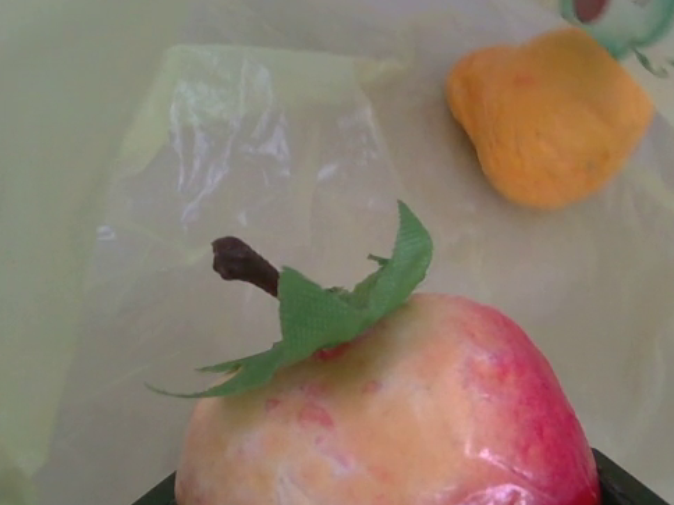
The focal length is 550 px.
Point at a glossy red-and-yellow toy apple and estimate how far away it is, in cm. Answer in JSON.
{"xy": [397, 475], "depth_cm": 6.6}
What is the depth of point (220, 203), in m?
0.20
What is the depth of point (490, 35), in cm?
27.5
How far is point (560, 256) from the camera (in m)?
0.22
